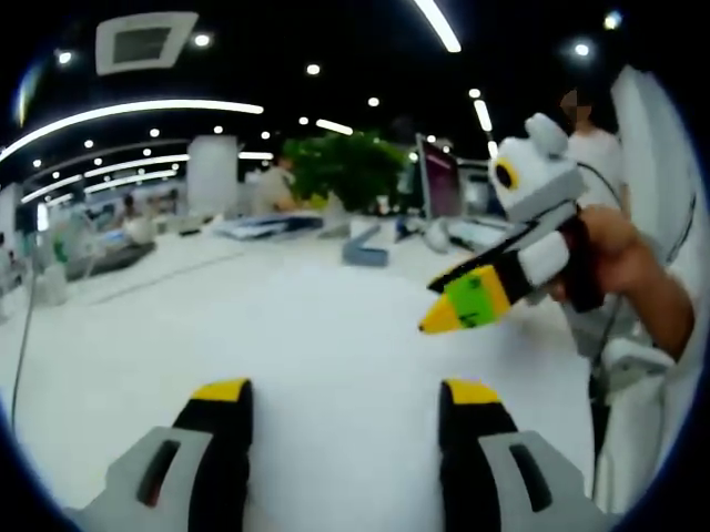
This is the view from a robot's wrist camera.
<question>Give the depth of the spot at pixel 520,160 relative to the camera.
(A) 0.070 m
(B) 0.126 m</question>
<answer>B</answer>
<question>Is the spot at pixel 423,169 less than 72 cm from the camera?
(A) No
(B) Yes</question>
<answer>B</answer>
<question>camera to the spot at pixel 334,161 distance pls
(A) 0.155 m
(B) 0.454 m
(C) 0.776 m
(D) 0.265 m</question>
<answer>B</answer>
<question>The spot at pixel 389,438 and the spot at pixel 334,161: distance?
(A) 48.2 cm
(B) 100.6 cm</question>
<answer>A</answer>
